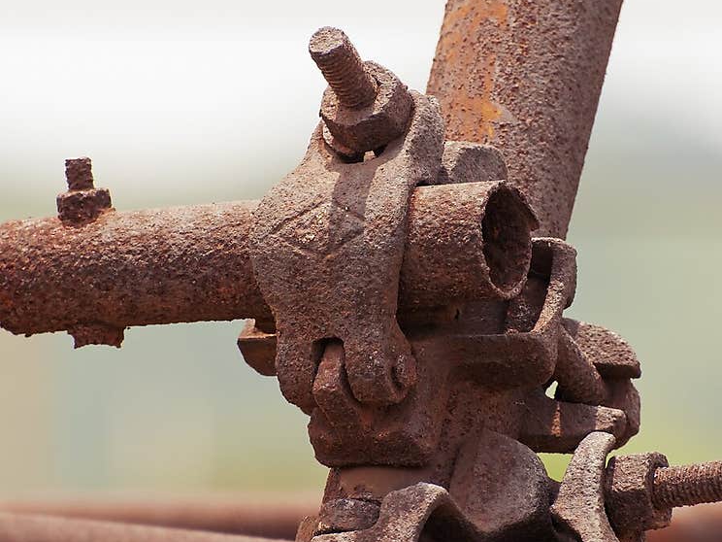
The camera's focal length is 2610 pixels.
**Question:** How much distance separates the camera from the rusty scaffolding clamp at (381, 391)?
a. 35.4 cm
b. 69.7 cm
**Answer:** b

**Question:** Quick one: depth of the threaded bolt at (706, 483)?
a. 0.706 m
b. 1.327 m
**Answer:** a

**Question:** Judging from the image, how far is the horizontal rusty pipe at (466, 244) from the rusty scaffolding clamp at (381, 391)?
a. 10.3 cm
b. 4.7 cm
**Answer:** b

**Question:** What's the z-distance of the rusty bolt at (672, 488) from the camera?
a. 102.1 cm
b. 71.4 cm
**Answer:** b

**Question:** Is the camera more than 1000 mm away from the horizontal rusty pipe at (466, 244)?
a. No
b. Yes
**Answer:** a

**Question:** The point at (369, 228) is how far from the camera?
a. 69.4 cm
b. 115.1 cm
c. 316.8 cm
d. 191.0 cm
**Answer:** a

